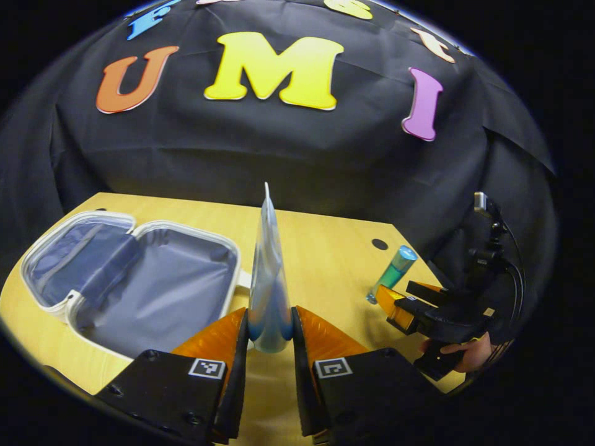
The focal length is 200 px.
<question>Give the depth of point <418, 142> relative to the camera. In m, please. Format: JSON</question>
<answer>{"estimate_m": 0.479}</answer>
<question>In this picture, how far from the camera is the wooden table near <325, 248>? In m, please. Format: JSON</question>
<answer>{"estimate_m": 0.450}</answer>
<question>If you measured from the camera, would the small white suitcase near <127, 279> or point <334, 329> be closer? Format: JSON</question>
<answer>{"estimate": "point <334, 329>"}</answer>
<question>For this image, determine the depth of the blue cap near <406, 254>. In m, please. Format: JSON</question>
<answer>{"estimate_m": 0.270}</answer>
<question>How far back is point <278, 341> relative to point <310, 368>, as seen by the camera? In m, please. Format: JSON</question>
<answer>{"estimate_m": 0.044}</answer>
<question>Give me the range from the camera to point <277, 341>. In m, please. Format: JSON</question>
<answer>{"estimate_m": 0.107}</answer>
